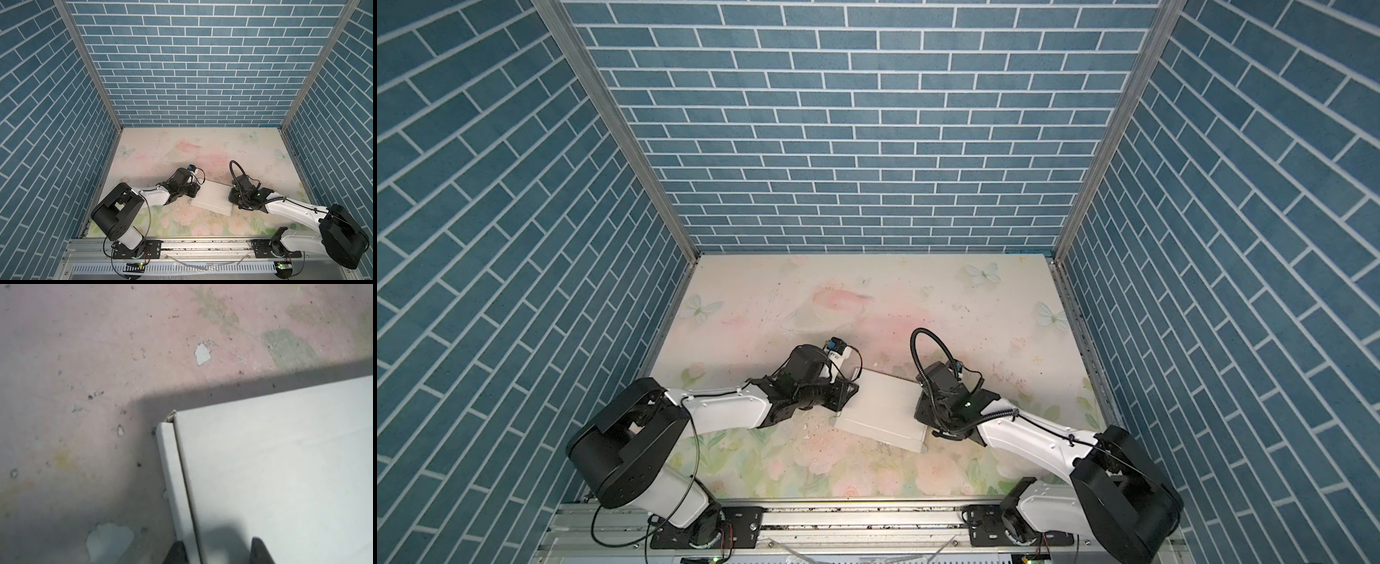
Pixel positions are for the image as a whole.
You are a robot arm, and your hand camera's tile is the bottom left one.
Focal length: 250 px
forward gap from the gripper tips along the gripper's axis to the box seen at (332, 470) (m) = 0.034
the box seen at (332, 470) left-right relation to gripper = right
